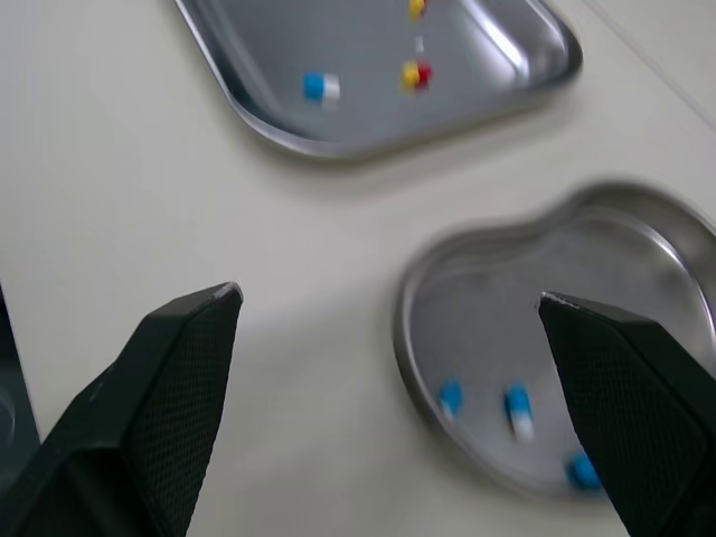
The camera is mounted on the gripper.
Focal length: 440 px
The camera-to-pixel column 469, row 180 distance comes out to 21.6 cm.
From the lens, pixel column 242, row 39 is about 23.0 cm away.
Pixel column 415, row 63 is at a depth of 25.0 cm.
